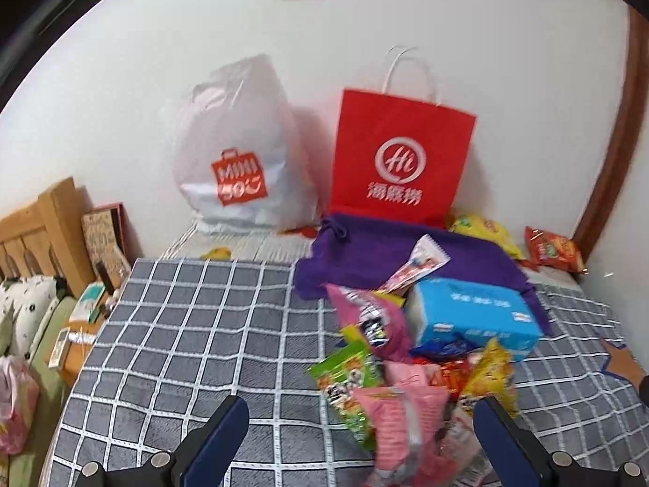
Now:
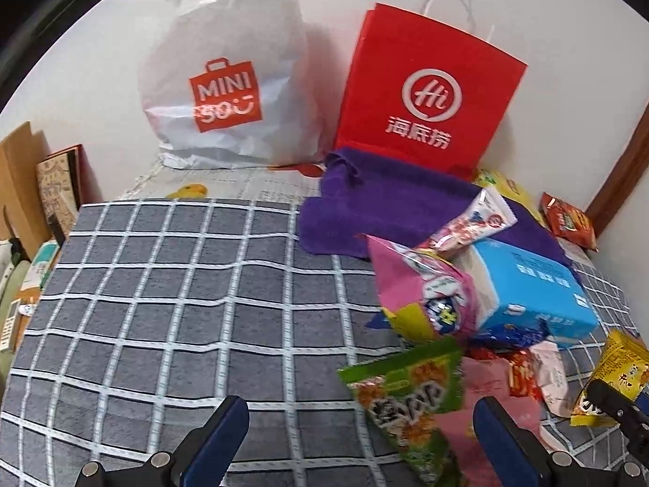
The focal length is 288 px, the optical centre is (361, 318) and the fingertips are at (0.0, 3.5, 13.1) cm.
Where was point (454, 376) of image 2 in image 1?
[367, 364]
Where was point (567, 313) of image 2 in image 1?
[502, 327]
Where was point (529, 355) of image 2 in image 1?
[467, 363]
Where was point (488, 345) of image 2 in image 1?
[426, 355]
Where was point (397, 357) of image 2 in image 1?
[337, 357]
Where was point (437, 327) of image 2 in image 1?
[371, 341]
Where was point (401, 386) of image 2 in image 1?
[340, 374]
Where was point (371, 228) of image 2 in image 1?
[343, 278]
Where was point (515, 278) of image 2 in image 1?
[446, 304]
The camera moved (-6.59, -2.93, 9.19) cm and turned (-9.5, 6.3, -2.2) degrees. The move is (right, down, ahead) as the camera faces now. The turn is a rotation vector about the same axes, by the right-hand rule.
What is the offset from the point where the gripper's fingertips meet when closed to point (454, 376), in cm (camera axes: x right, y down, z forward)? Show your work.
Match in image 1: (367, 364)
Lens distortion: small
Without the rotation = (367, 364) rotated by (9.5, -6.3, 2.2) degrees = (334, 315)
Parallax in x = 334 - 454 = -120 px
Pixels from centre = 334 - 361 = -27 px
Depth = (focal length * move right - pixels from centre * move ahead) / parallax = (288 * (-6.59) - (-27) * 9.19) / (-120) = (-1897.92 - (-248.13)) / (-120) = -1649.79 / (-120) = 13.7 cm
Right of the camera: about 4.7 cm
Down from the camera: about 2.9 cm
From the fingertips = (right, down, depth) - fingertips = (4.7, 2.9, 13.7) - (0.0, 3.5, 13.1) = (4.7, -0.6, 0.6) cm
Between the fingers? maybe
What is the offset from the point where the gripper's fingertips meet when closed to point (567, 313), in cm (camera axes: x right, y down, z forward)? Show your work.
Match in image 1: (502, 327)
Lens distortion: too large to triangulate
Estimated depth: about 21.2 cm
Right of the camera: about 18.7 cm
Down from the camera: about -0.5 cm
From the fingertips = (right, down, depth) - fingertips = (18.7, -0.5, 21.2) - (0.0, 3.5, 13.1) = (18.7, -4.0, 8.1) cm
Between the fingers? no
